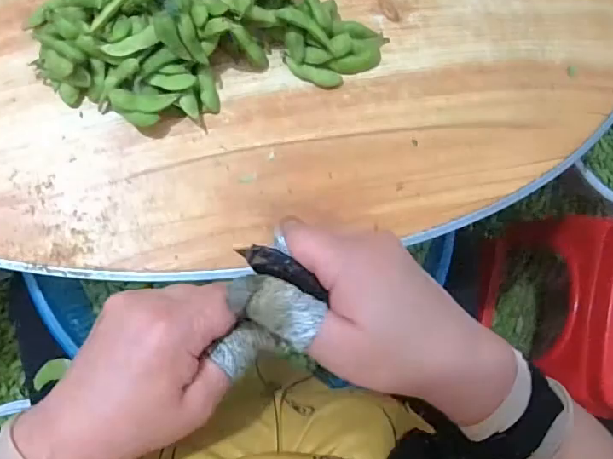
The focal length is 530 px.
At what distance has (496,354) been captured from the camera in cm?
24.7

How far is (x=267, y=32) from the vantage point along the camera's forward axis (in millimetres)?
333

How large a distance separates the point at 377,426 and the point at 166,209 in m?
0.198

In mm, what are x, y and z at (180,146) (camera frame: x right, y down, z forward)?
(-78, -53, 323)

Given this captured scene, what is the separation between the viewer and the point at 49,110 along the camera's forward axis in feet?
1.034

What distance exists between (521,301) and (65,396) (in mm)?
1162

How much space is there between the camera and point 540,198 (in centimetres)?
107.8

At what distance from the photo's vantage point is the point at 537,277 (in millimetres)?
1208

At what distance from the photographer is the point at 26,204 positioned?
0.997 ft

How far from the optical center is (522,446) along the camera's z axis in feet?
0.817

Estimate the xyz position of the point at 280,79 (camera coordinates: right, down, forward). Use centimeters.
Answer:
(-1.4, -9.9, 33.9)

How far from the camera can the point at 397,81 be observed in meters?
0.353

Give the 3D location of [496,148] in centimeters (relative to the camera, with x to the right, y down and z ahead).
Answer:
(14.0, -5.9, 36.0)

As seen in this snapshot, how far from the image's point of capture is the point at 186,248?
0.317 m
